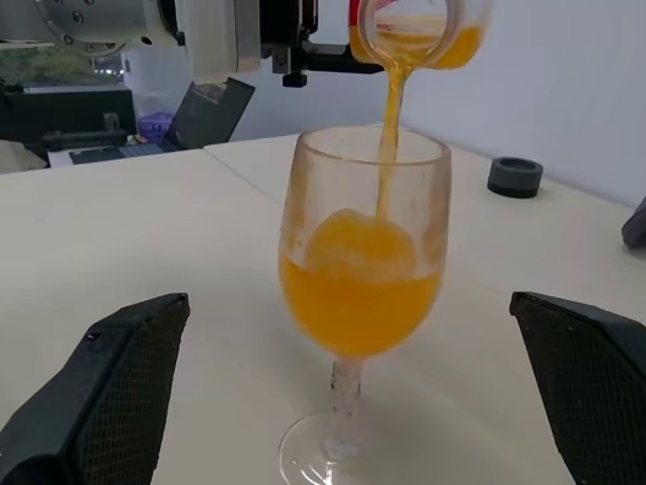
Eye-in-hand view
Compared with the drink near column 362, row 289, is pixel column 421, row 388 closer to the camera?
No
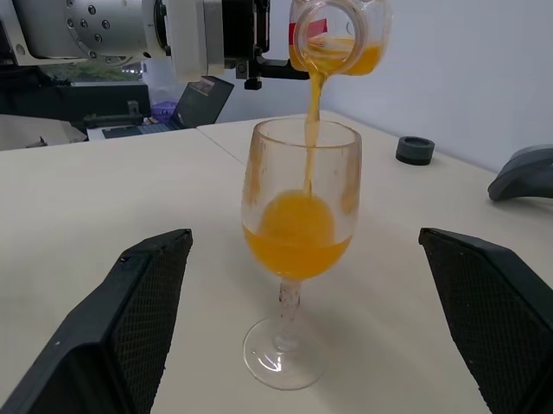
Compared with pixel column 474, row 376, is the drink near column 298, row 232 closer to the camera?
No
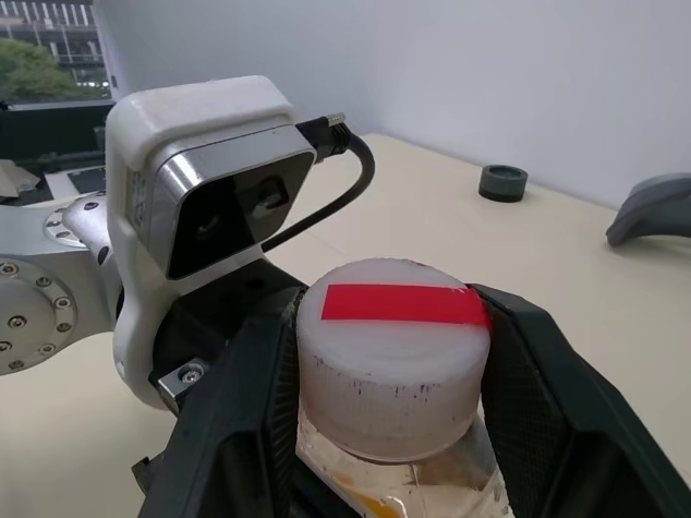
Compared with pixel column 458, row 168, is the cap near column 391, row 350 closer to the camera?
Yes
